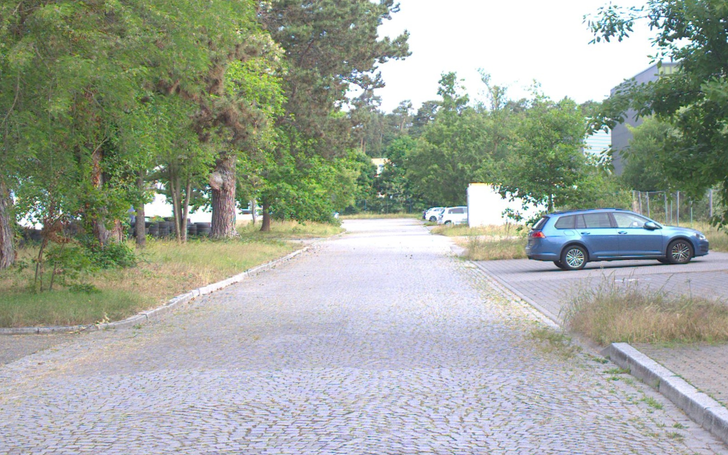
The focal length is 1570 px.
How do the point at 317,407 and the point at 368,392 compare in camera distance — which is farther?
the point at 368,392

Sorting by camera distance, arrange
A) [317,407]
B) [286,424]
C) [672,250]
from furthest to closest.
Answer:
1. [672,250]
2. [317,407]
3. [286,424]

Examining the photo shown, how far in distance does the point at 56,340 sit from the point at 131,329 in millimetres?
1836

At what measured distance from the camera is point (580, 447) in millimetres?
10257

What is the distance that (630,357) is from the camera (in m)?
15.5

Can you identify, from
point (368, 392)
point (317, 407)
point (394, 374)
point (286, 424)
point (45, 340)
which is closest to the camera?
point (286, 424)

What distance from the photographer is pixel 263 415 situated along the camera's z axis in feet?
38.3

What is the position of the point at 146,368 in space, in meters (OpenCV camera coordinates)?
(-2.17, 1.40, 15.75)

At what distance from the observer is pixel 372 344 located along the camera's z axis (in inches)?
699

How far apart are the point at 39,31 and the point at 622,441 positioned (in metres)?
12.6

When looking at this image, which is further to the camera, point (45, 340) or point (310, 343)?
point (45, 340)

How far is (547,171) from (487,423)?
38.8m

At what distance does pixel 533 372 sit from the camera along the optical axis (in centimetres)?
1464

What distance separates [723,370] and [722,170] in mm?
4603

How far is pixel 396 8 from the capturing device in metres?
59.5

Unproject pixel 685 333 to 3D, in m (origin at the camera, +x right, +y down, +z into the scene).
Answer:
(3.33, 1.09, 16.27)

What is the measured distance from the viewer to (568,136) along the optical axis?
49619 mm

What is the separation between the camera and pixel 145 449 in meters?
10.2

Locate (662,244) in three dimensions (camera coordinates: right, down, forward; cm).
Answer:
(736, 43, 3872)

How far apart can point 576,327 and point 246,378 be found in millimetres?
8437

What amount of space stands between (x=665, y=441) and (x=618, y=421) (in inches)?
37.3

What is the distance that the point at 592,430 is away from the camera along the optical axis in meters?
11.0

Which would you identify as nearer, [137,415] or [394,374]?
[137,415]
